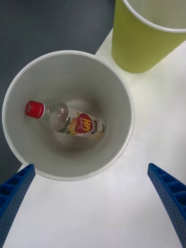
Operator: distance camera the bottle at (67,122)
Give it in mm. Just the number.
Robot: 320
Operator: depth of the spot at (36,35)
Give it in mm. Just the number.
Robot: 839
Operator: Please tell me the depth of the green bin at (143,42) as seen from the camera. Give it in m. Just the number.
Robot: 0.316
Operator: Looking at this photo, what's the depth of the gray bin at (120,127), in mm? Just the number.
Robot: 300
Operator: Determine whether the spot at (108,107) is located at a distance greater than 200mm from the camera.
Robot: Yes.
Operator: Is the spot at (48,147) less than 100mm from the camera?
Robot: No.
